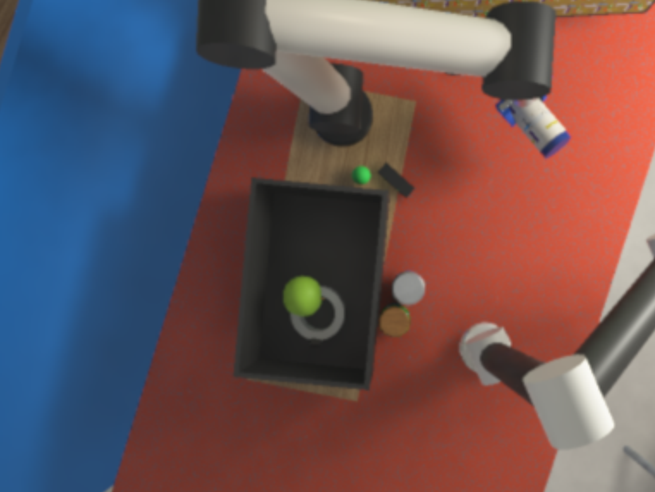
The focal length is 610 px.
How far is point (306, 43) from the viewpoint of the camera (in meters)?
0.813

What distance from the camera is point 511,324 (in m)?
1.279

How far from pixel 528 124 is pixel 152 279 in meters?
1.122

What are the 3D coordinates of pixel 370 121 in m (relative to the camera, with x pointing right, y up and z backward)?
(0.092, 0.262, -1.295)

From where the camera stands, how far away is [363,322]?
1315mm

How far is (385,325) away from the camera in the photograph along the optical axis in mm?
1194

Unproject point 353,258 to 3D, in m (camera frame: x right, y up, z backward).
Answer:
(0.057, -0.028, -1.321)

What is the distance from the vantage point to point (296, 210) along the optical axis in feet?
4.394

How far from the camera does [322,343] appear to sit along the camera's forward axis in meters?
1.324

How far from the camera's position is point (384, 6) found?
0.822 m

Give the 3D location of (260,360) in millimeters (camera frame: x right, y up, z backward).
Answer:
(-142, -245, -1320)

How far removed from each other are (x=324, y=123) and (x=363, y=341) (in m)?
0.469

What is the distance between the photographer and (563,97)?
4.199 ft

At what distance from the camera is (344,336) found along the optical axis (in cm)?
131.9
